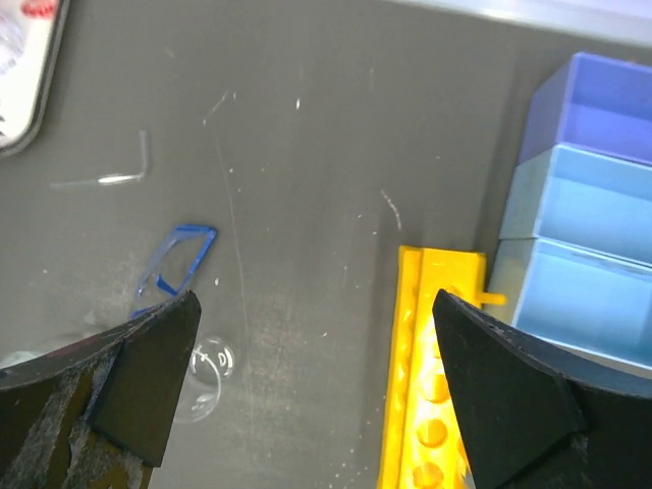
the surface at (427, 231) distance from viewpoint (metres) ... 0.38
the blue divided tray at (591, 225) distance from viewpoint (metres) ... 0.37
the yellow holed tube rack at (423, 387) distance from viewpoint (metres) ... 0.28
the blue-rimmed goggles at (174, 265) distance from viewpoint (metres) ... 0.38
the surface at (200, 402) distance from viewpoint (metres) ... 0.38
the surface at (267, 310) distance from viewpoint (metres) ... 0.38
